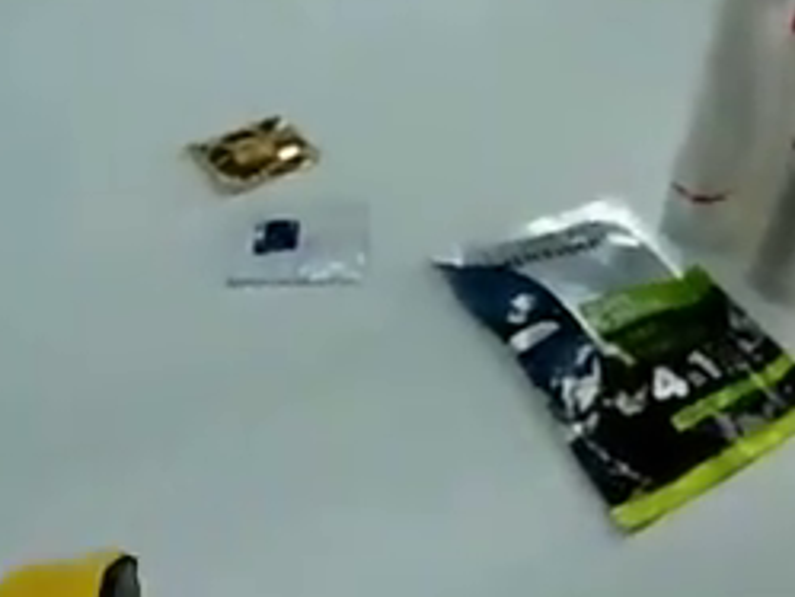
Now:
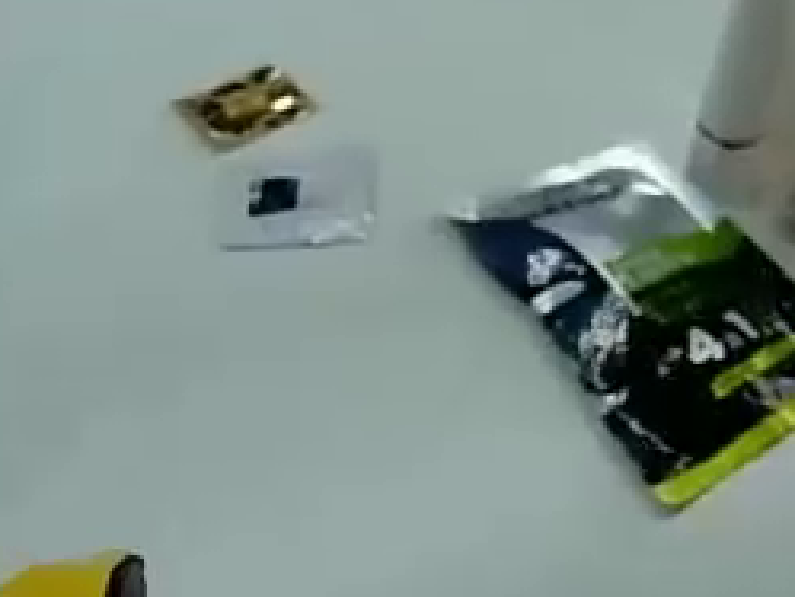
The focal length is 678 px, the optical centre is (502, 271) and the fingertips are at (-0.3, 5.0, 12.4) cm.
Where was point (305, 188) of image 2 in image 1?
[305, 230]
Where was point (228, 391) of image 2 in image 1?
[226, 411]
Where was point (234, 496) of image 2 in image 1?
[226, 508]
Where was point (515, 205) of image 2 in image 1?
[498, 253]
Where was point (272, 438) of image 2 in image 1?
[265, 456]
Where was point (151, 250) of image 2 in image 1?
[160, 282]
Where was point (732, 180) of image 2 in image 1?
[703, 231]
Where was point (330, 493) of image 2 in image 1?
[316, 507]
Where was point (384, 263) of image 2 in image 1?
[375, 302]
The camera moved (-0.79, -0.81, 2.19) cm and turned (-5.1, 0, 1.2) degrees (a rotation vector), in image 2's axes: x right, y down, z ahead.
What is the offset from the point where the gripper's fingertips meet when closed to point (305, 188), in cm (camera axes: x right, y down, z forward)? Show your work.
Match in image 1: (305, 230)
Lens distortion: too large to triangulate
Estimated depth ≈ 29.2 cm
Right of the camera ≈ -8.8 cm
Down from the camera ≈ -3.7 cm
From the fingertips = (right, down, depth) - fingertips = (-8.8, -3.7, 29.2) - (-0.3, 5.0, 12.4) = (-8.5, -8.7, 16.8) cm
Would closing now pinch that exact spot? no
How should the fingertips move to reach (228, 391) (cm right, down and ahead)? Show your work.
Match in image 1: (226, 411)
Lens distortion: too large to triangulate
Estimated depth ≈ 21.6 cm
Right of the camera ≈ -9.4 cm
Down from the camera ≈ 4.1 cm
From the fingertips = (right, down, depth) - fingertips = (-9.4, 4.1, 21.6) - (-0.3, 5.0, 12.4) = (-9.1, -0.9, 9.2) cm
Would closing now pinch that exact spot? no
